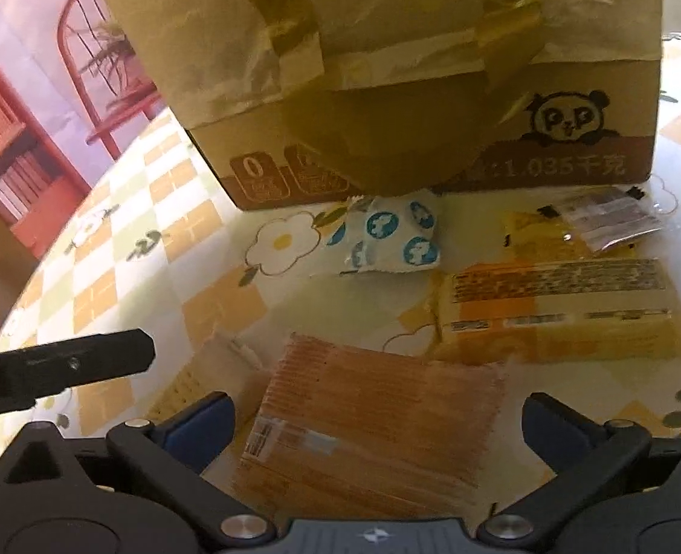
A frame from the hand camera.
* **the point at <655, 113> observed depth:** 7 inches
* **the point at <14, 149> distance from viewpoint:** 31 inches
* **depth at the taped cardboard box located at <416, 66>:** 8 inches
